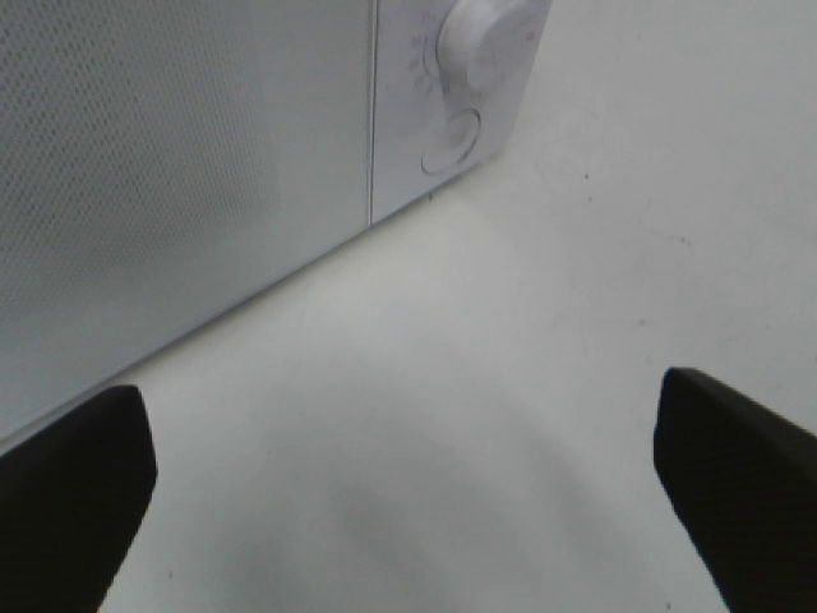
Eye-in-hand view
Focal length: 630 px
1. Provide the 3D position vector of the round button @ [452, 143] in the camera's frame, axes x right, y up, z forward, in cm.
(2.2, 6.3, 29.7)
